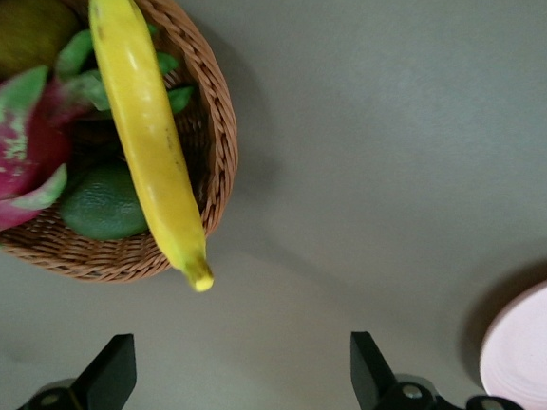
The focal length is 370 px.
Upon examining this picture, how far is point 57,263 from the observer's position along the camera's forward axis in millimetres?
300

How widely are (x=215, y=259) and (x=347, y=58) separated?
221mm

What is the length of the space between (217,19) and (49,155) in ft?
0.531

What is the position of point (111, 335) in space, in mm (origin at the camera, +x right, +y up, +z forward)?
(-183, -148, 410)

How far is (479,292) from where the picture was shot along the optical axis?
36.5 cm

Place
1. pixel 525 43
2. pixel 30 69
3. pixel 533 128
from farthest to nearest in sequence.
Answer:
pixel 533 128 → pixel 525 43 → pixel 30 69

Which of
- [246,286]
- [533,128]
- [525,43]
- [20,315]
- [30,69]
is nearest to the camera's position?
[30,69]

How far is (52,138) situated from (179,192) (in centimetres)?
10.2

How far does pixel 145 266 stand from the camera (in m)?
0.294

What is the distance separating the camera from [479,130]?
0.308 meters

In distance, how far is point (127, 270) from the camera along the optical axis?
0.978ft

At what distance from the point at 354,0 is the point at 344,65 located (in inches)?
1.82

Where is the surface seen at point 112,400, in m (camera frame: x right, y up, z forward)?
(-0.056, -0.068, 0.126)

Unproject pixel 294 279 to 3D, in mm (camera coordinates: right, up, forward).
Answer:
(21, -75, 371)

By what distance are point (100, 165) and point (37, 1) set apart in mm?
118

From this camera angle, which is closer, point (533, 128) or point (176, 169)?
point (176, 169)

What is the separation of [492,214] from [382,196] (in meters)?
0.102

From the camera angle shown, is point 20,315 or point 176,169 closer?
point 176,169

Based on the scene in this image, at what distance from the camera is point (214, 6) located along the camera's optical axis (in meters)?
0.283

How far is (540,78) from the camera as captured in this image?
0.955 feet

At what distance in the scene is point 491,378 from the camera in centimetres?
38.3

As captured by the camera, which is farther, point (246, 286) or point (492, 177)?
point (246, 286)

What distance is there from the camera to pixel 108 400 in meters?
0.123
